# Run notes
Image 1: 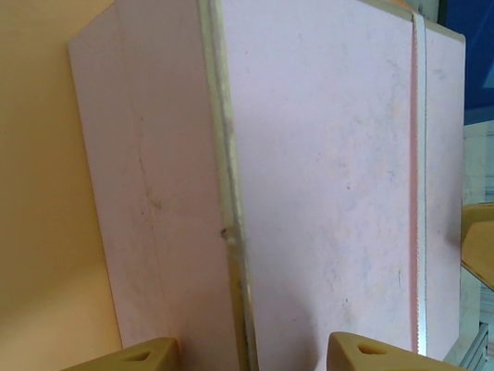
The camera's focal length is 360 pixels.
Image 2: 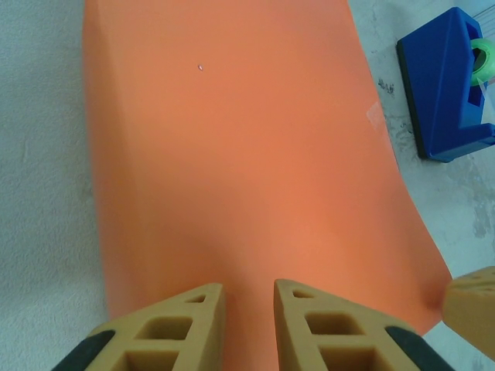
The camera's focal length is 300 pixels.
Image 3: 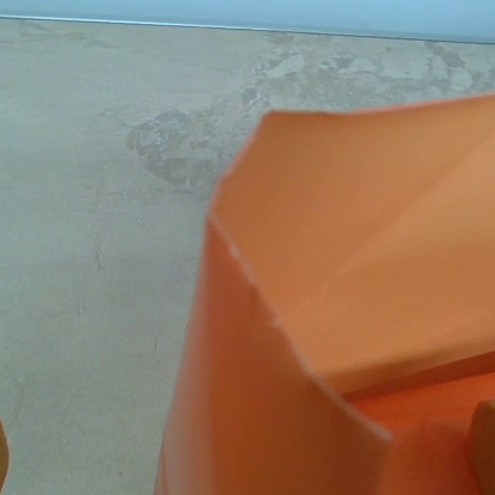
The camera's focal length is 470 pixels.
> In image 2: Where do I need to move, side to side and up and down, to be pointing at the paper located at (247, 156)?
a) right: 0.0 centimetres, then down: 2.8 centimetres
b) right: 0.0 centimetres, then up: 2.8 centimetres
b
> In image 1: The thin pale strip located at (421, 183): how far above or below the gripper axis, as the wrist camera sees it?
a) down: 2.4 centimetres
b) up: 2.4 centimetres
b
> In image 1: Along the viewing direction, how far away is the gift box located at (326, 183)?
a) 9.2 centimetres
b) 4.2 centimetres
a
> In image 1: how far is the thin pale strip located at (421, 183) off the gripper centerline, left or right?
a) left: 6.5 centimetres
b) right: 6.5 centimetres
b
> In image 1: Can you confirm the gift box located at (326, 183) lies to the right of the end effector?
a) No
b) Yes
b
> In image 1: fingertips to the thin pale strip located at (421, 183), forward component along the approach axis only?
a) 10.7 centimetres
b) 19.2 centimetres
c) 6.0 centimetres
c
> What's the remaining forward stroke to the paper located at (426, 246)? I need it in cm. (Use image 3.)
2.3 centimetres
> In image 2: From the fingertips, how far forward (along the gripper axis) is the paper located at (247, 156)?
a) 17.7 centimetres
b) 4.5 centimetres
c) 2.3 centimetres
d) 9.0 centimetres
b
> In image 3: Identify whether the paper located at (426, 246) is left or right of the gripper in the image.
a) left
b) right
b
